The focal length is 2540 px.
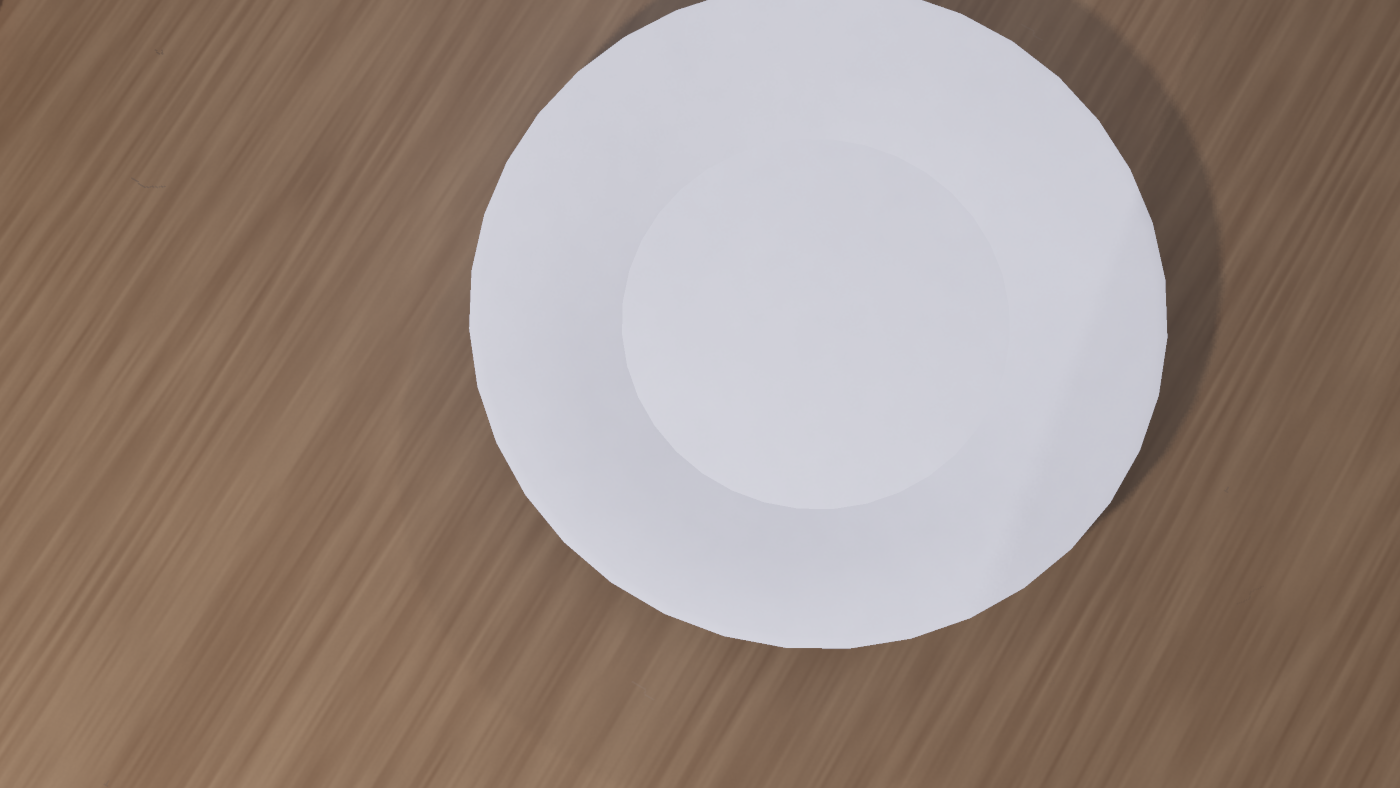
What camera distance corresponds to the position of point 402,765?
0.66 meters

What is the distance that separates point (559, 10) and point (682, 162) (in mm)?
60

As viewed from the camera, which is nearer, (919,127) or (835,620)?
(835,620)

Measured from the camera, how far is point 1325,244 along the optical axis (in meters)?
0.70

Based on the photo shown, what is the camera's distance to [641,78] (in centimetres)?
69.5

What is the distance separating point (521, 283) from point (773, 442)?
8.0 centimetres

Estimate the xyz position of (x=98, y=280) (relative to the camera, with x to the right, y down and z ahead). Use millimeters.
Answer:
(-165, -31, 696)

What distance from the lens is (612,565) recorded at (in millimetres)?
655

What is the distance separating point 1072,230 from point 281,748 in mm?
251

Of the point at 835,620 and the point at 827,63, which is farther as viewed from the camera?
the point at 827,63

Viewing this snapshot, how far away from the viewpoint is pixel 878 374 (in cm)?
68.4

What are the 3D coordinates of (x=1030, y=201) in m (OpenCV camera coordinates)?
(0.090, -0.052, 0.690)

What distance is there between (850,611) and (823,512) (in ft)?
0.10

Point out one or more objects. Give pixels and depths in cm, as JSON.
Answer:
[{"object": "plate", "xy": [818, 318], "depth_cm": 68.8}]

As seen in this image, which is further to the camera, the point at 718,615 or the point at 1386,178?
the point at 1386,178

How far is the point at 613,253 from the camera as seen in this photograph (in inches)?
27.20

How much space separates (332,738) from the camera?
0.66 m

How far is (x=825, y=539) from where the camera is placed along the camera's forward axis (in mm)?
667
